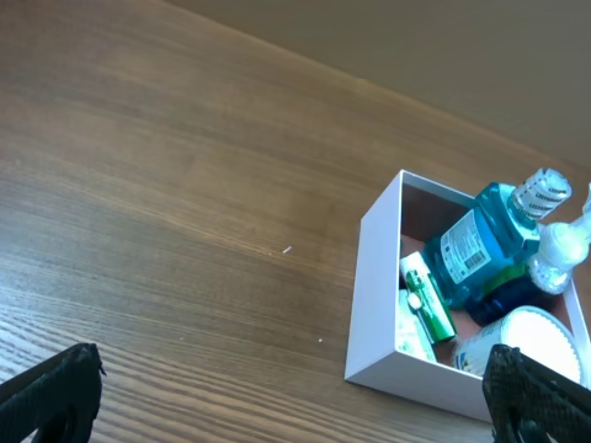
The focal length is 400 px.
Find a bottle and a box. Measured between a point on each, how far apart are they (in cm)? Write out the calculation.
Bottle: at (493, 239), depth: about 36.2 cm
Box: at (419, 207), depth: about 43.5 cm
Gap in the image plane: about 5.5 cm
Depth gap = 43.5 - 36.2 = 7.3 cm
Straight-line distance = sqrt(gap in the image plane^2 + depth gap^2) = sqrt(5.5^2 + 7.3^2) = 9.1 cm
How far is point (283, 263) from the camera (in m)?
0.407
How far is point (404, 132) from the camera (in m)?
0.602
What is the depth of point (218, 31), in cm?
60.1
